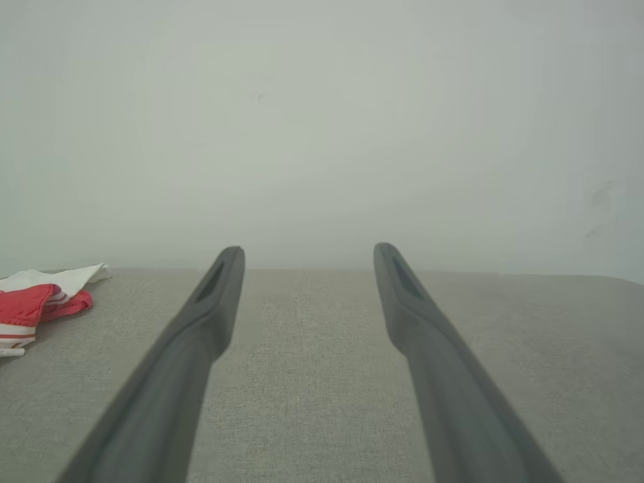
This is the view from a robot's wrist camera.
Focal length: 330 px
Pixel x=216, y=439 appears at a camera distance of 0.251 metres.
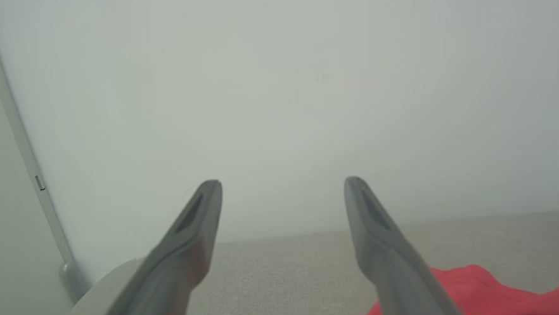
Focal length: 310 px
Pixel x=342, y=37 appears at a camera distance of 0.608 metres.
